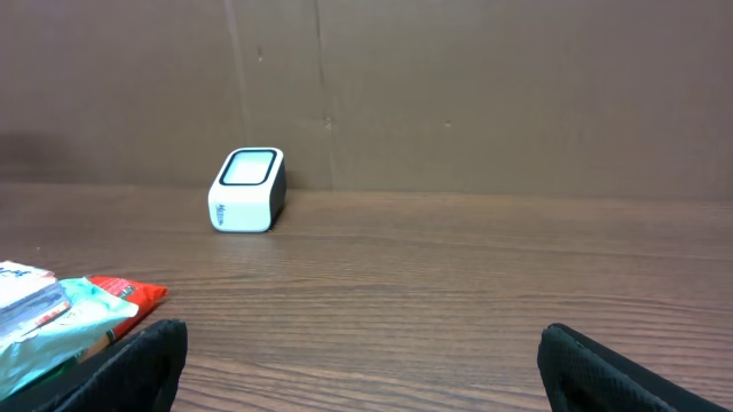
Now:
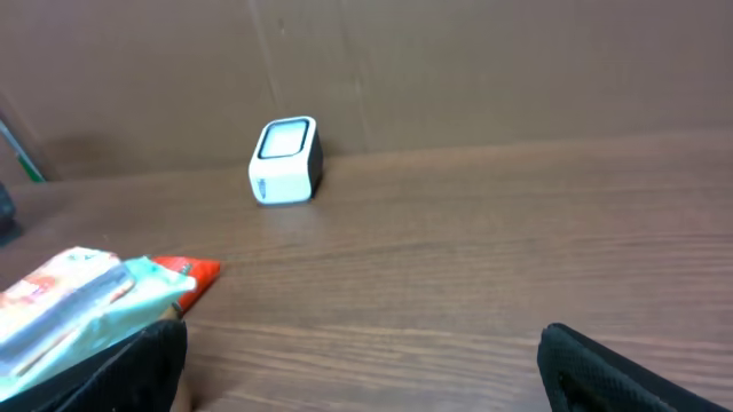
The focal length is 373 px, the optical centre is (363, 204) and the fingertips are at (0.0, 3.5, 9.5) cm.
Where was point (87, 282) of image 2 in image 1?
[14, 301]
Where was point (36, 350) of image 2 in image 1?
out of view
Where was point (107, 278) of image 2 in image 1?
[38, 299]
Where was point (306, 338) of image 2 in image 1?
[249, 376]
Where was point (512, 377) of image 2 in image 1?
out of view
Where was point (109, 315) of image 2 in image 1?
[33, 340]
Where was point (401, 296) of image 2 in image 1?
[351, 338]
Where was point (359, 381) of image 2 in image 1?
out of view
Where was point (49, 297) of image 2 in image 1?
out of view
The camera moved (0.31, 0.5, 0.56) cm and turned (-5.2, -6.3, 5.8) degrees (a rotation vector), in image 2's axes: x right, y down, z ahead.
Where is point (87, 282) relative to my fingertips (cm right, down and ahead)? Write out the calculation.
In image 1: (14, 301)
Lens distortion: small
Corrected for the turn = (14, 301) rotated by (5.2, 6.3, -5.8) degrees = (99, 288)
Disparity in x = 99 - 87 = 12 px
Pixels from centre = 99 - 363 = -264 px
Depth = (focal length * move right - pixels from centre * move ahead) / disparity = (373 * 0.31 - (-264) * 0.56) / 12 = (115.63 - (-147.84)) / 12 = 263.47 / 12 = 22.0 cm
Right of the camera ≈ -16.5 cm
Down from the camera ≈ 4.6 cm
Offset = (right, down, depth) - fingertips = (-16.5, 4.6, 22.0) - (0.0, 3.5, 9.5) = (-16.5, 1.1, 12.5) cm
If I closed now, would that point be between the fingertips? no
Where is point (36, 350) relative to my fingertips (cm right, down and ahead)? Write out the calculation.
In image 1: out of view, so can't triangulate
Depth by eye ≈ 20.1 cm
Right of the camera ≈ -17.9 cm
Down from the camera ≈ 8.0 cm
Offset = (right, down, depth) - fingertips = (-17.9, 8.0, 20.1) - (0.0, 3.5, 9.5) = (-17.9, 4.5, 10.6) cm
If I closed now, would that point be between the fingertips? no
